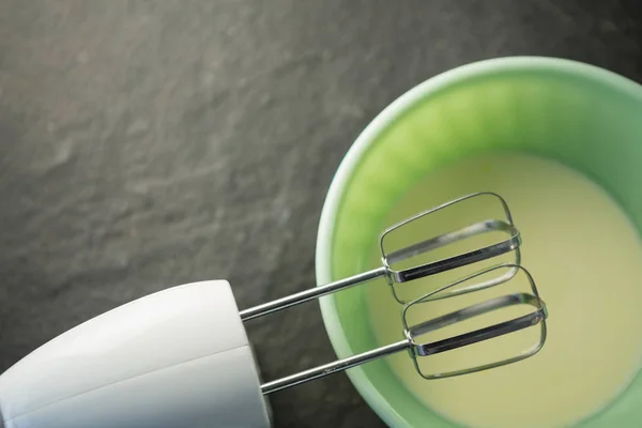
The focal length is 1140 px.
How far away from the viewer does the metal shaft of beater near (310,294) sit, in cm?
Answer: Approximately 62.8 centimeters
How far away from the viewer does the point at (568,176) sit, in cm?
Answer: Approximately 77.0 centimeters
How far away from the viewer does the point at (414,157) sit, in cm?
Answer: Approximately 74.6 centimeters
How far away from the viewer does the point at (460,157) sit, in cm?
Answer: Approximately 77.4 centimeters
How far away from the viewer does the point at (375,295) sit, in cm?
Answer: Approximately 75.2 centimeters
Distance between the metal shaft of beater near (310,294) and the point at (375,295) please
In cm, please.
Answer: Approximately 13.1 centimeters
